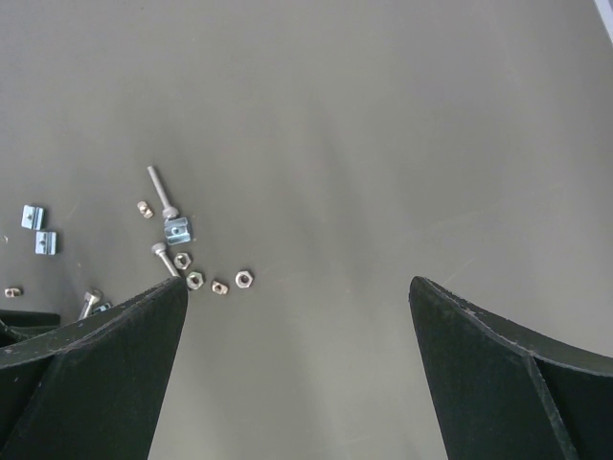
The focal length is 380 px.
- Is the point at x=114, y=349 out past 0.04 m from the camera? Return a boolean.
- true
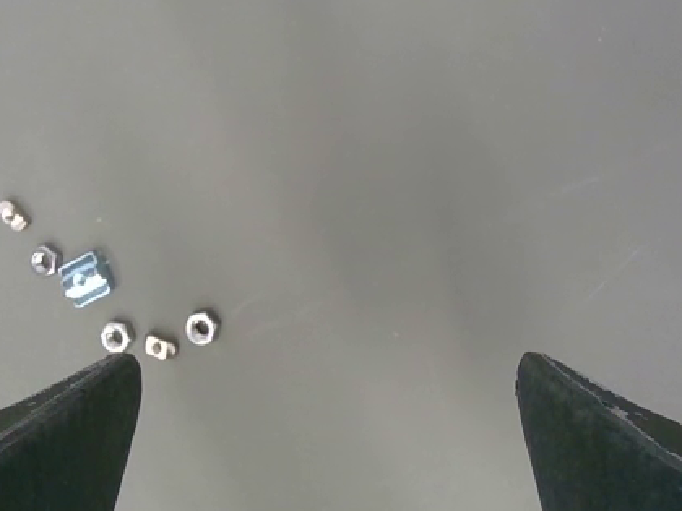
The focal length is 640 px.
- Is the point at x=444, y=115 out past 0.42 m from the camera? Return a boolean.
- false
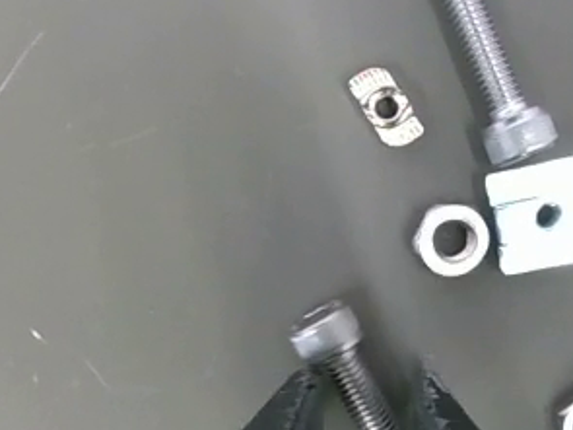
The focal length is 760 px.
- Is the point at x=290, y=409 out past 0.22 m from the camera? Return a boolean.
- false
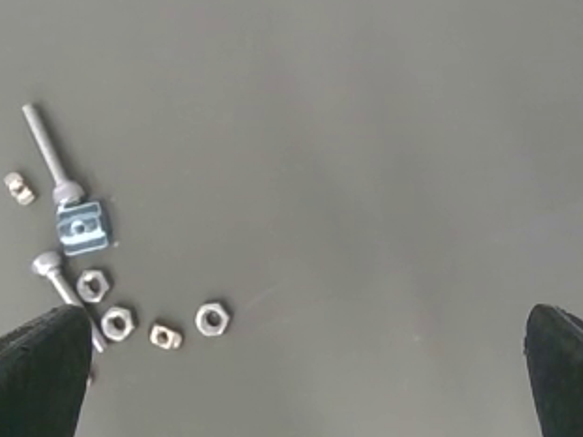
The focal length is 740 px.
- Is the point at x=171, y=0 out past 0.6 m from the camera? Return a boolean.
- false
